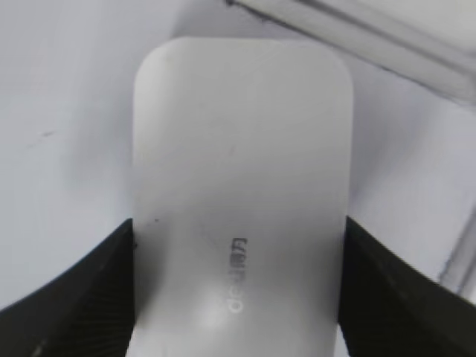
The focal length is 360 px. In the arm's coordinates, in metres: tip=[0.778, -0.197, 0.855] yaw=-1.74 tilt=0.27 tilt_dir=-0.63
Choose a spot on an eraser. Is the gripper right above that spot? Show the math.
Eraser: pixel (242, 187)
Where the gripper would land: (236, 241)
Error right in the image ~ -0.001 m
Error up in the image ~ 0.022 m
Image right, in the arm's axes = (cos(yaw), sin(yaw)) = (cos(-1.74), sin(-1.74)) = (-0.168, -0.986)
Image up, in the arm's axes = (-sin(yaw), cos(yaw)) = (0.986, -0.168)
Move = error right * image right + error up * image up = -0.001 * (-0.168, -0.986) + 0.022 * (0.986, -0.168) = (0.022, -0.003) m
New position = tip + move = (0.778, -0.197) + (0.022, -0.003) = (0.800, -0.200) m
Distance to move = sqrt(0.022**2 + (-0.003)**2) = 0.022 m
Lined up (within 0.02 m)? 0.022 >= 0.02, so no
